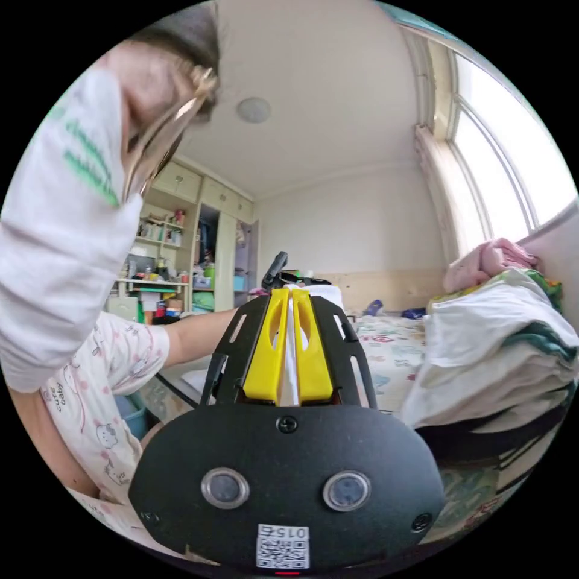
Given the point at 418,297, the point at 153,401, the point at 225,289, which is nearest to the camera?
the point at 153,401

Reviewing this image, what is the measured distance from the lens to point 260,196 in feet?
12.316

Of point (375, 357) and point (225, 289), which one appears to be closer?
point (375, 357)

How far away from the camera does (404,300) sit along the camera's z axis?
7.789ft

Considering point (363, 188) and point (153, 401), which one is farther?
point (363, 188)

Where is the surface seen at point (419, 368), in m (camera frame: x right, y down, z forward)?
(0.514, 0.279, 0.509)

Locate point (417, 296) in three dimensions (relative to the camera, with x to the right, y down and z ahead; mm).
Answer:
(2113, 0, 2306)

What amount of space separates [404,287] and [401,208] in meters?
1.451

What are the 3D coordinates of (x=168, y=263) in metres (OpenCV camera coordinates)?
(-2.224, -0.607, 2.689)

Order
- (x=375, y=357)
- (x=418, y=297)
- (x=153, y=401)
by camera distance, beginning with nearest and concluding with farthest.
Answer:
(x=153, y=401) → (x=375, y=357) → (x=418, y=297)

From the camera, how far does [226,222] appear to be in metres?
3.180

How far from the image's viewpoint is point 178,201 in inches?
96.62

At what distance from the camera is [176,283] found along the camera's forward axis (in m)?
2.397

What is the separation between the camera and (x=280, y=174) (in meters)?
3.078

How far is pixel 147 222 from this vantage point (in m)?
2.248

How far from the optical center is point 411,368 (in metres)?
0.521

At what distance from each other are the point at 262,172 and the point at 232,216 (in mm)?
1148

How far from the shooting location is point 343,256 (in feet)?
9.572

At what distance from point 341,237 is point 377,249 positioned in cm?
71.3

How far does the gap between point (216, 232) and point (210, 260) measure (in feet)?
1.853

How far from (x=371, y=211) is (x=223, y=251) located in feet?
9.696

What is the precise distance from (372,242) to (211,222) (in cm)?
316.7

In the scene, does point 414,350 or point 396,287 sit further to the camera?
point 396,287
